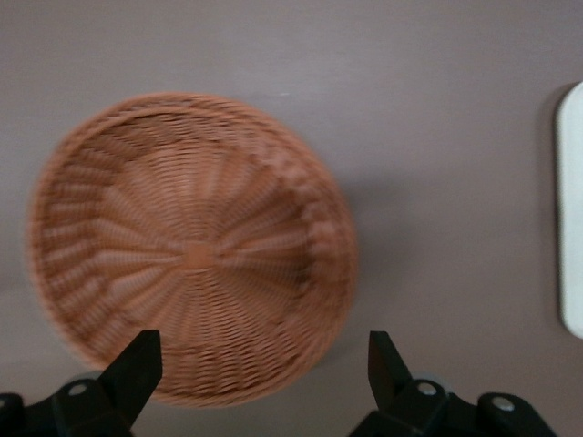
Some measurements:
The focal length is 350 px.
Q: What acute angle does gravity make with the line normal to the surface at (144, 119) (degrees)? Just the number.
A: 59
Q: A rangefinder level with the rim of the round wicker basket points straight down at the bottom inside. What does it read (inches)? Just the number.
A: 1.8
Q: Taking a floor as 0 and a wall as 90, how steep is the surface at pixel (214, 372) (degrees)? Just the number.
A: 49
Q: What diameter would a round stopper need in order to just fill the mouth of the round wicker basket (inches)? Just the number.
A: 10.8
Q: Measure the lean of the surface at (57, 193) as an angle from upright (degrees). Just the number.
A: 36
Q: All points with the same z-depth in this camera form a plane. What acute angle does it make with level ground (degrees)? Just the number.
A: 12
